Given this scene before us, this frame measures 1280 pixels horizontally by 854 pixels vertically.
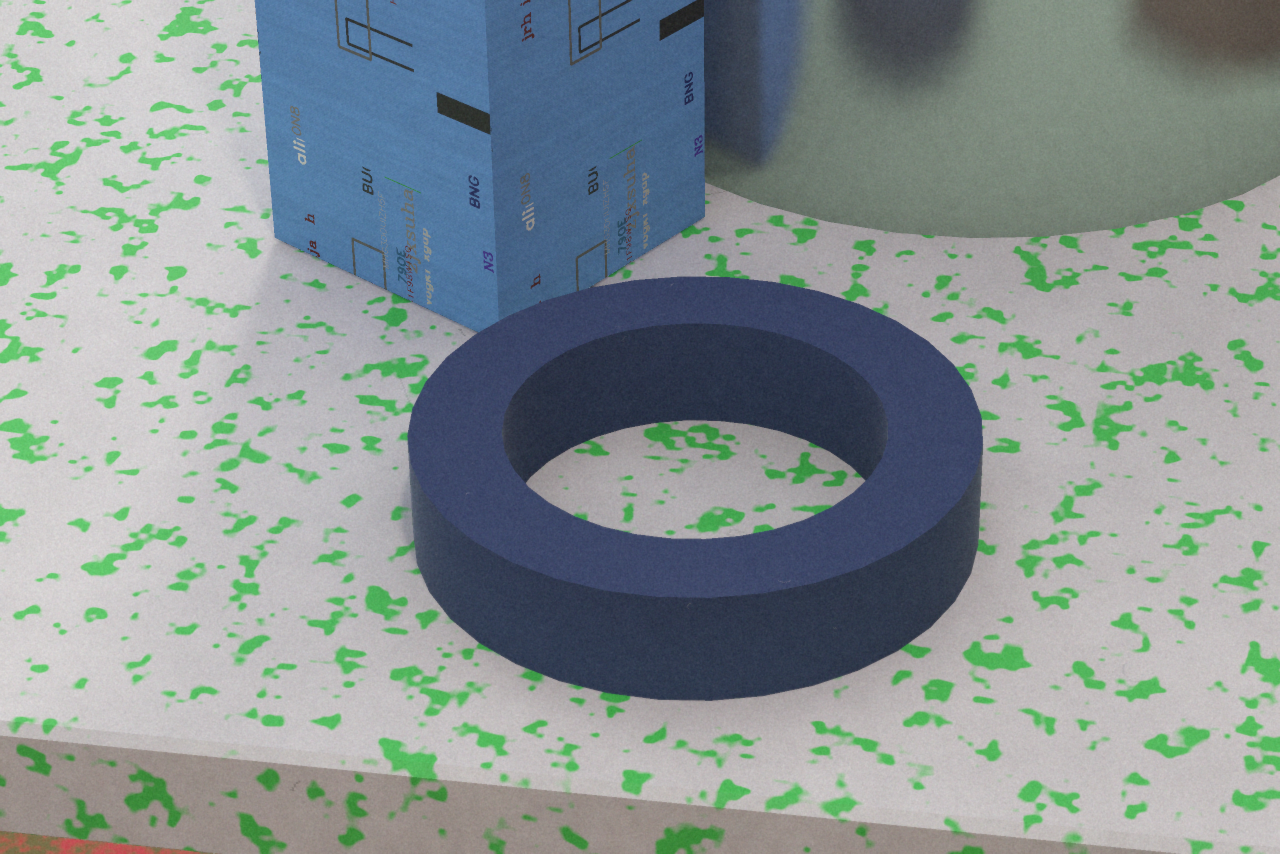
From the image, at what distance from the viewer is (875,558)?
25.69 inches

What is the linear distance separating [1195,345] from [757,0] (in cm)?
12.3

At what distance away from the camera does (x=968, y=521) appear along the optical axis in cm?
67.8

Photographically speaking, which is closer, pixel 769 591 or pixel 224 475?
pixel 769 591

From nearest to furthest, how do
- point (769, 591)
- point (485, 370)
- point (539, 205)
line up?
point (769, 591)
point (485, 370)
point (539, 205)

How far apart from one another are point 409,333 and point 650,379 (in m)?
0.065

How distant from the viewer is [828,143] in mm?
790

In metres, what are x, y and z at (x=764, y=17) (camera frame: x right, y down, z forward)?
(0.028, -0.091, 0.780)

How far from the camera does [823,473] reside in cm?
71.8

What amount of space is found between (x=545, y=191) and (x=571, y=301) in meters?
0.035

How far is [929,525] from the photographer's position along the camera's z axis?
26.03 inches

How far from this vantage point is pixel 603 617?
64.9 cm

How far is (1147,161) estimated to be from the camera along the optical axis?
31.10 inches

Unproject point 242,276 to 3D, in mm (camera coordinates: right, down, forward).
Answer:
(-89, -34, 786)

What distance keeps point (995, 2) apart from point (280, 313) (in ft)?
0.559

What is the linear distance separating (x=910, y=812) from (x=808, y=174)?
21.1 centimetres

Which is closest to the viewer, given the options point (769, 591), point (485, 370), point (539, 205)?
point (769, 591)

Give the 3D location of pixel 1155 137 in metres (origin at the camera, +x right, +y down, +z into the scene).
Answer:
(0.116, -0.065, 0.787)

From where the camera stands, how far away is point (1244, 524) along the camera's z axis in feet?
2.301

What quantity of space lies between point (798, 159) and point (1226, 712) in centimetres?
19.8

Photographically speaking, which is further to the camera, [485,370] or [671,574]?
[485,370]

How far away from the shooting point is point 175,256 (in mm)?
794
